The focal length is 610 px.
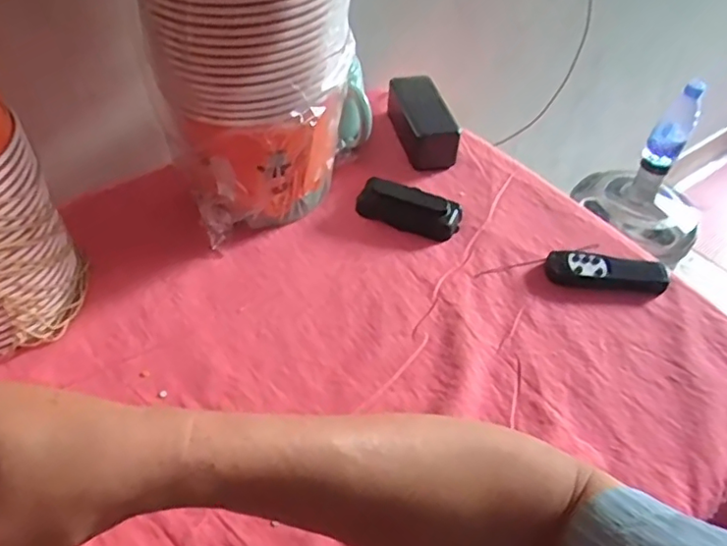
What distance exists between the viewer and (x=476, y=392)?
50.7 cm

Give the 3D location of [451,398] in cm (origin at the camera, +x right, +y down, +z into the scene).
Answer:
(7.2, 10.2, 50.0)

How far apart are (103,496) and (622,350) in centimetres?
45.4

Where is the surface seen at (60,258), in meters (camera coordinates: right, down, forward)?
(-0.264, -0.012, 0.533)

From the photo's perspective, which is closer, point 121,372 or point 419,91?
point 121,372

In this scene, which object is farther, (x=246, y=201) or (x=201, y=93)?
(x=246, y=201)

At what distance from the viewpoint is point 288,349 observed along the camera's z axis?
0.525 metres

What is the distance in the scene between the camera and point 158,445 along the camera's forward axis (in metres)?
0.260

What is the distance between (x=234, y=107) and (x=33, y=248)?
196mm

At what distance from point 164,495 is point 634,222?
1.414 meters

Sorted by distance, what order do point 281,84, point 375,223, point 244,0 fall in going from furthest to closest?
1. point 375,223
2. point 281,84
3. point 244,0

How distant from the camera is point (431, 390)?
0.505m

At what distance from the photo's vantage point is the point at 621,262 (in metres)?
0.610

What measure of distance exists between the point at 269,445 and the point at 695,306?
47.9 cm

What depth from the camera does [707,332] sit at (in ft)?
1.876

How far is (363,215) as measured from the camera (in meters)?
0.656

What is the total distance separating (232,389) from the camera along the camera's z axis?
494mm

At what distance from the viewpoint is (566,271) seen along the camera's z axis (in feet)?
1.992

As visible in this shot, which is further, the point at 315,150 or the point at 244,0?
the point at 315,150

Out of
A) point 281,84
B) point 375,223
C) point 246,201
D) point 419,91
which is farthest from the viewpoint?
point 419,91

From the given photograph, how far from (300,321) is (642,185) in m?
1.072

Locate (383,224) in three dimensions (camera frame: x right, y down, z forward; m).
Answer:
(0.021, -0.051, 0.647)

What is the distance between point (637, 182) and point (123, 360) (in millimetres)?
1196
